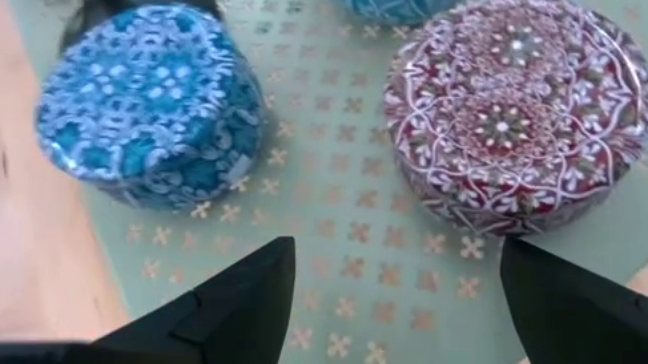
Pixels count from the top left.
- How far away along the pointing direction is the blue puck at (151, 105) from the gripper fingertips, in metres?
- roughly 0.021 m
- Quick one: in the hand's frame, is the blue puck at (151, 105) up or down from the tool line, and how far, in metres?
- up by 0.034 m
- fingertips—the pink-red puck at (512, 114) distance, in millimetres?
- roughly 43 mm
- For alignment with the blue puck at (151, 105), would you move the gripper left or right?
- left
